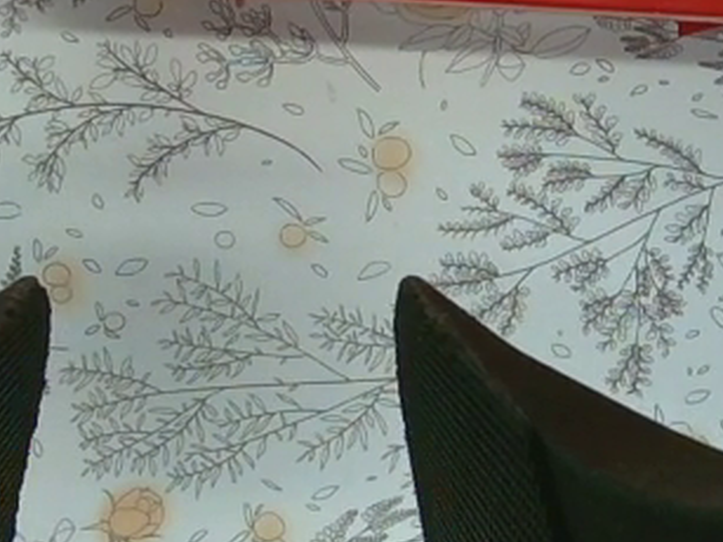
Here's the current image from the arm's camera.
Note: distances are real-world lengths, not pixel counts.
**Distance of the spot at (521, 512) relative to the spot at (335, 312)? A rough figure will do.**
About 0.22 m.

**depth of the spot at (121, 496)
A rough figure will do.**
Around 0.31 m.

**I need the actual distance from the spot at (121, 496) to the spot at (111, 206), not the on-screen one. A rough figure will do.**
approx 0.10 m

